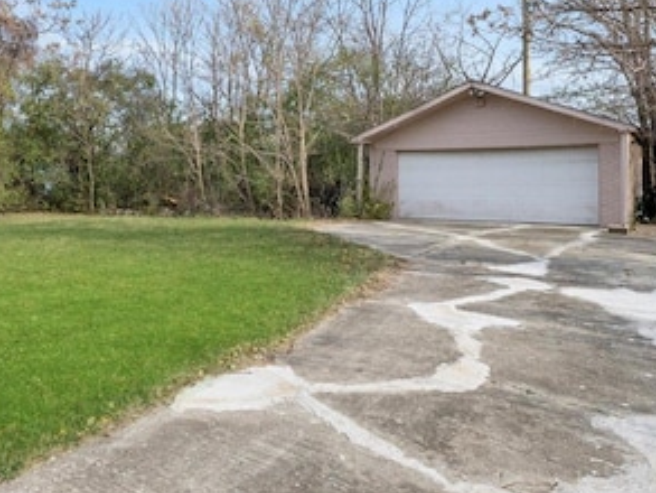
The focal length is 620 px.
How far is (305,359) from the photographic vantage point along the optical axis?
457 centimetres

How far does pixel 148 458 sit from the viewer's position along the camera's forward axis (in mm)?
2899

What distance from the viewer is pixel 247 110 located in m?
17.8

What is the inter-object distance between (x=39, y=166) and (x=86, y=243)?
963 cm

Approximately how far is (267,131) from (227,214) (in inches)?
107

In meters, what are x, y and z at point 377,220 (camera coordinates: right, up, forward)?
(1.08, 0.70, 16.45)

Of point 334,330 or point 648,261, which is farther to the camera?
point 648,261

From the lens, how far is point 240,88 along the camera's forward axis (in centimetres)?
1778

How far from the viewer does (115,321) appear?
4898mm

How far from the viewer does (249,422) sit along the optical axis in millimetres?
3405

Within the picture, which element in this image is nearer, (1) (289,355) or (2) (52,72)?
(1) (289,355)

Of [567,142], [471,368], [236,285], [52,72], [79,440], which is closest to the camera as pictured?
[79,440]

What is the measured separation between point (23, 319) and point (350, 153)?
13775mm

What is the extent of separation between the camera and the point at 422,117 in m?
16.4

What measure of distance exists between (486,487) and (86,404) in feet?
6.55

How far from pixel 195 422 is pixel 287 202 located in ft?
48.2

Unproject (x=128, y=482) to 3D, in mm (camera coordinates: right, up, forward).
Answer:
(-878, -1026, 2659)

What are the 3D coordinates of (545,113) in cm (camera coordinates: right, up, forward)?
(467, 308, 1526)

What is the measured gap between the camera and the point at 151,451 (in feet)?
9.73

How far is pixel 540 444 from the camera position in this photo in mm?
3451

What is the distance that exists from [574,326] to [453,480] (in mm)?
3295

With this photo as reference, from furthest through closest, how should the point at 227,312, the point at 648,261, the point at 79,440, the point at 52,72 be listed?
1. the point at 52,72
2. the point at 648,261
3. the point at 227,312
4. the point at 79,440

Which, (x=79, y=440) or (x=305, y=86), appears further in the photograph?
(x=305, y=86)
